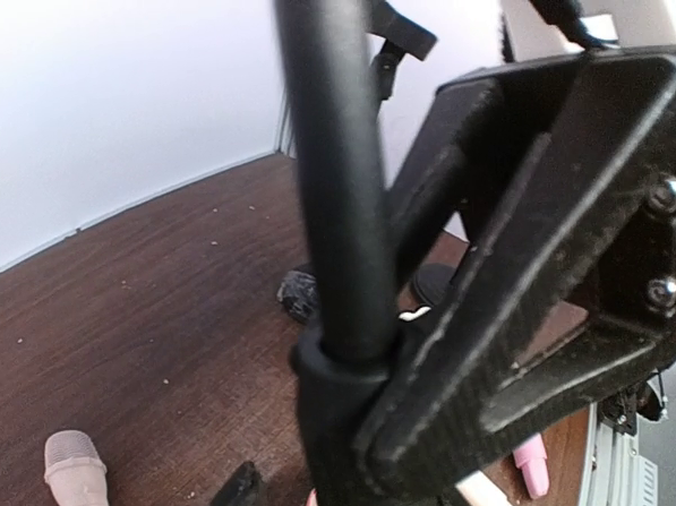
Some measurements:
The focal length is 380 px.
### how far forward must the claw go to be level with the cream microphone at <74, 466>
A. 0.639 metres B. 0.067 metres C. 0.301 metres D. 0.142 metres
B

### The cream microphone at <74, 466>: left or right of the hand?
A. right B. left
B

